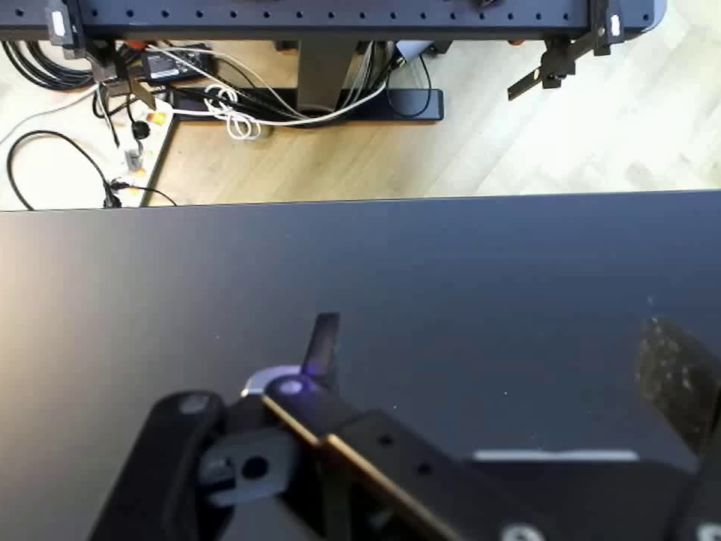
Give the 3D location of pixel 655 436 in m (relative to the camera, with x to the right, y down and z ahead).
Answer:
(0.334, 0.188, 0.607)

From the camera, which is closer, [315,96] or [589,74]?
[315,96]

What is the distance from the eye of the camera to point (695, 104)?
1.538 metres

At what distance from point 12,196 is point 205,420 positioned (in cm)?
153.9

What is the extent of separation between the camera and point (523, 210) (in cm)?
57.4

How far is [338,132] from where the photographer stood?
1432 mm

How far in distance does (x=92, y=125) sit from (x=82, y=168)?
0.110 m

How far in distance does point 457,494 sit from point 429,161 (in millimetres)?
1435

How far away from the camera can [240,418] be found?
114 mm

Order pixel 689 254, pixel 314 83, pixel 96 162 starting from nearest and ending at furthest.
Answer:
pixel 689 254, pixel 314 83, pixel 96 162

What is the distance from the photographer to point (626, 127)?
152.0cm

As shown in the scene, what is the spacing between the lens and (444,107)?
4.787ft

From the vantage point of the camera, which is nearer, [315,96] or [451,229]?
[451,229]

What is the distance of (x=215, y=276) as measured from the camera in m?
0.539

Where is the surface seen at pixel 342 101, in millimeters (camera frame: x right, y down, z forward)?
(-45, -429, 1400)

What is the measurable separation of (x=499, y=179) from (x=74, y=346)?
1202 mm

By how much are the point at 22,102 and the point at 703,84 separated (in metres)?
1.809

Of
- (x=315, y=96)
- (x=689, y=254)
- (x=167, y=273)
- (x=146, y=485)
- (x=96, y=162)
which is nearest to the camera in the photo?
(x=146, y=485)

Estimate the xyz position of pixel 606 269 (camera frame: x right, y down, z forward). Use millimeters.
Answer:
(268, -1, 587)

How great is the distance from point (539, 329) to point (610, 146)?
3.754ft

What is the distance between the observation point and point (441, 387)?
1.878 ft

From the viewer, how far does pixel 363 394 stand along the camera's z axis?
56.4 cm

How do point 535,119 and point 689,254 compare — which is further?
point 535,119
